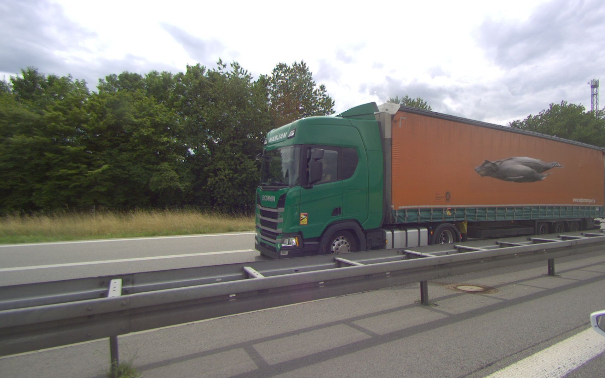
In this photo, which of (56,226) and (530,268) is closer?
(530,268)

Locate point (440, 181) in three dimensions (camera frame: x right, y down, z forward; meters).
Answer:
(3.92, -0.26, 8.99)

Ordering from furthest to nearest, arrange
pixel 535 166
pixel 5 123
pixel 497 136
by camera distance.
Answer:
1. pixel 5 123
2. pixel 535 166
3. pixel 497 136

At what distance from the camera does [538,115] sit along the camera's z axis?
42.2 metres

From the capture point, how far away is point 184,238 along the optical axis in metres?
10.9

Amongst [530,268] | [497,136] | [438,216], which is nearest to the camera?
[530,268]

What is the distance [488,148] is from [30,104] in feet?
112

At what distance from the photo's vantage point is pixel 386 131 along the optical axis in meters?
8.06

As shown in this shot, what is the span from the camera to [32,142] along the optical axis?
22.3 meters

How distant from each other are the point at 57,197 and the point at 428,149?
26429 millimetres

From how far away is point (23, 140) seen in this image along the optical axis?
2228 cm

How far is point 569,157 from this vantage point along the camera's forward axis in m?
13.1

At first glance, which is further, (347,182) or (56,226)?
(56,226)

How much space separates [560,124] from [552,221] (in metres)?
36.4

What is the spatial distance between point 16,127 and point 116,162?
6.69 meters

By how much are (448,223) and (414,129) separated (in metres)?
2.98

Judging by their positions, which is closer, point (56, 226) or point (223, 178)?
point (56, 226)

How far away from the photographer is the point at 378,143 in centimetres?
795

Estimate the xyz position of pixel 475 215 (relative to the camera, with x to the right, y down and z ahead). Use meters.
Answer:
(5.47, 0.76, 9.94)

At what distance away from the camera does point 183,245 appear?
31.7 ft

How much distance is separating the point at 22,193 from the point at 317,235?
87.6 feet

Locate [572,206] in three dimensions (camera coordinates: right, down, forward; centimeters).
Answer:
(1140, 60, 1323)

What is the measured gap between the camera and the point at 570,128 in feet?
128
